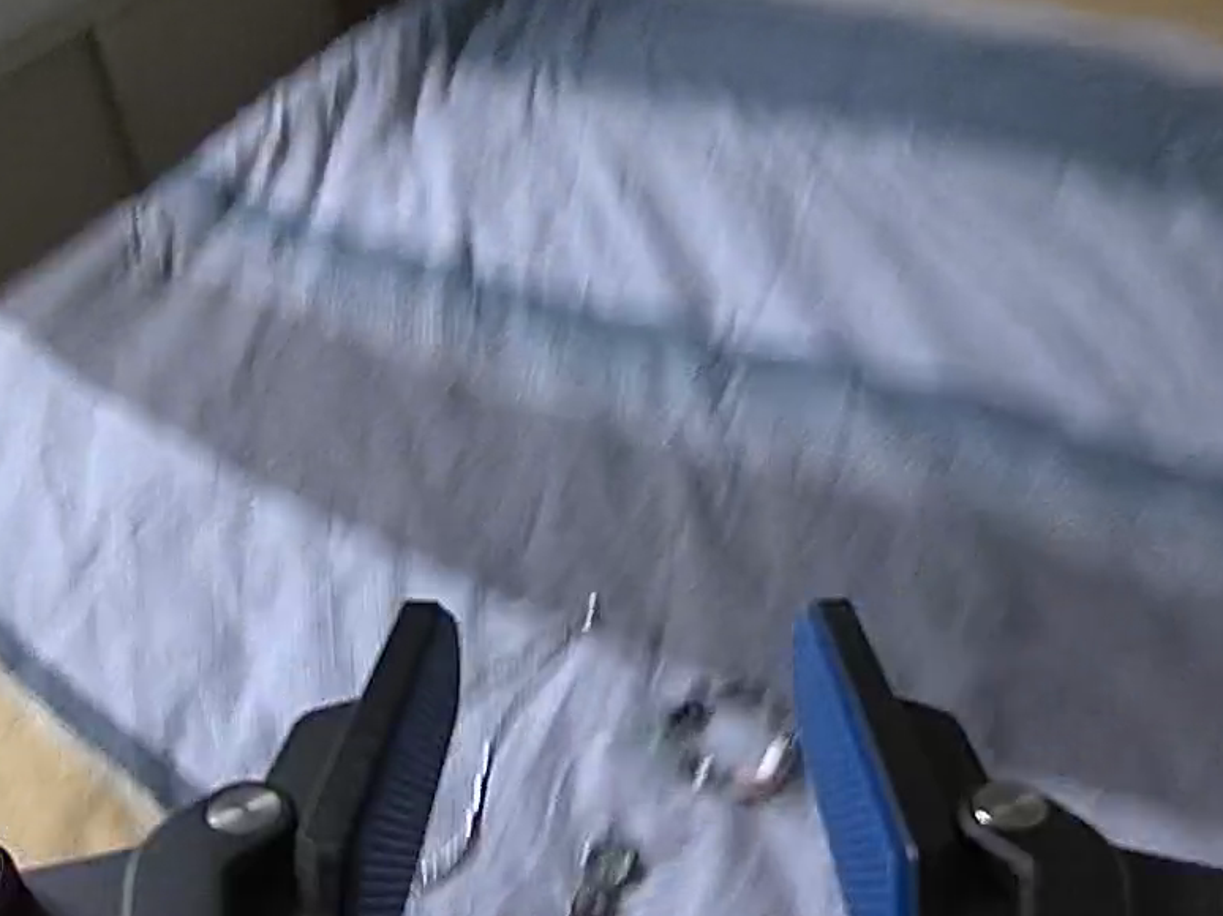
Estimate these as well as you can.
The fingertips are 33.2 centimetres off the bed.
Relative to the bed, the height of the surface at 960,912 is 36.0 centimetres.
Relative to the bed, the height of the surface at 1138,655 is 0.0 centimetres.
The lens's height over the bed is 44.5 centimetres.
